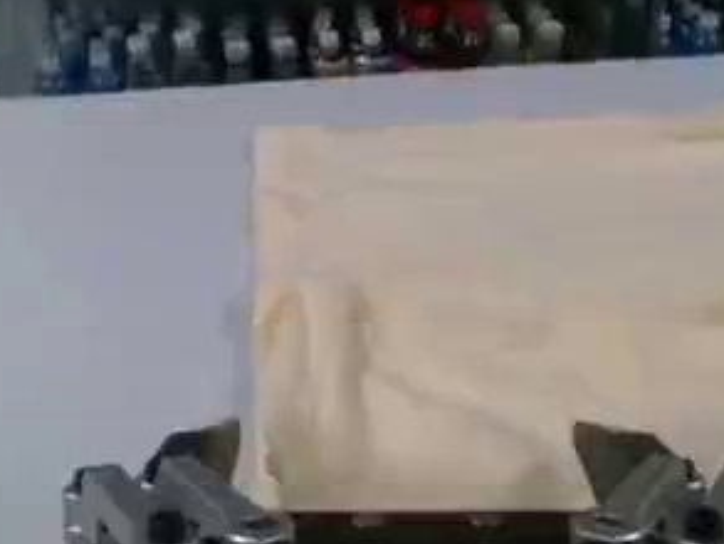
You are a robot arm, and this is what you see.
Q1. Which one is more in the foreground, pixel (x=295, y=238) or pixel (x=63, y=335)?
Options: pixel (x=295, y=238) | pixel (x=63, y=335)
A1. pixel (x=63, y=335)

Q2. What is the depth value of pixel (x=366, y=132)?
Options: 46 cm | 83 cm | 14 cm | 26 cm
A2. 46 cm

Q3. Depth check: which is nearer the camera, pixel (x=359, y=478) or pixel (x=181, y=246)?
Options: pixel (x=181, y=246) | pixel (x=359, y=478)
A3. pixel (x=359, y=478)

